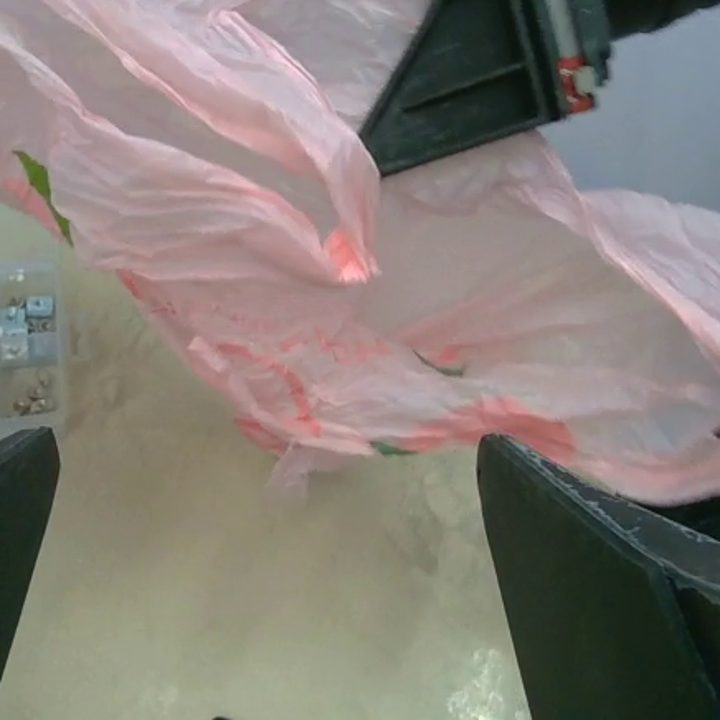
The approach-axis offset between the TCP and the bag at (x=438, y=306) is 5.3 in.
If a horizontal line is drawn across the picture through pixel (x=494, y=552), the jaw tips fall above it.
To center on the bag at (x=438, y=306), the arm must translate right.
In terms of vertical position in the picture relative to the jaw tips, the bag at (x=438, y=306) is further up.
